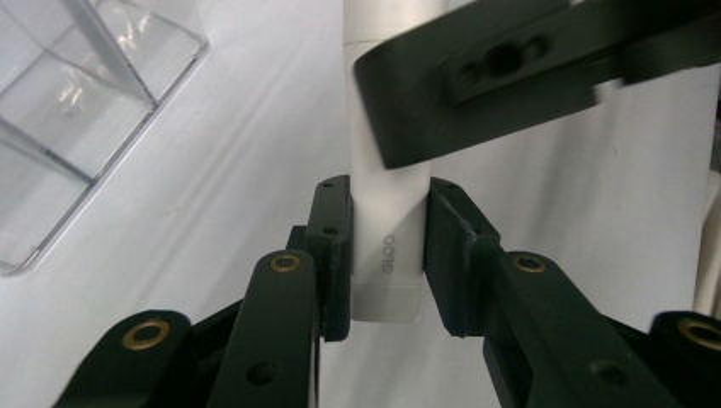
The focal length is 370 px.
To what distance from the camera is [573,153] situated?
188 mm

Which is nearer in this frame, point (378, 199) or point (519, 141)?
point (378, 199)

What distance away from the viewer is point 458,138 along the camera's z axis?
6.8 cm

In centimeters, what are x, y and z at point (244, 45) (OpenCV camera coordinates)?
(-5.7, -7.8, 17.9)

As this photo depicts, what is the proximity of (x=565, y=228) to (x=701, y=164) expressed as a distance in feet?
0.317

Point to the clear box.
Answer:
(77,109)

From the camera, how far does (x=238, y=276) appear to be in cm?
14.5

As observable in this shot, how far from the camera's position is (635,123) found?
0.657ft

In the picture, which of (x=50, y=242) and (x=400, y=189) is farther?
(x=50, y=242)

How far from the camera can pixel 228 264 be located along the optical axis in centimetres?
14.6

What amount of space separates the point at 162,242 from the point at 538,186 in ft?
0.555

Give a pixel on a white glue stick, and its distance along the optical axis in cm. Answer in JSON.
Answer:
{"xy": [388, 215], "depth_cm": 9.1}

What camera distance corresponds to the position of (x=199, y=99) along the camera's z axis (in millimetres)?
166

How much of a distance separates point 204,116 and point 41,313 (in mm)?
96

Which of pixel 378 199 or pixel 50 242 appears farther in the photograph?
pixel 50 242

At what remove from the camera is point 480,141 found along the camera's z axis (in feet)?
0.220

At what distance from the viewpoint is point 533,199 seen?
17.5 centimetres

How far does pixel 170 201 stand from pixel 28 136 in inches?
2.50

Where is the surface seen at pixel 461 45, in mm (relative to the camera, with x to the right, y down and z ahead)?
(17, -27, 63)
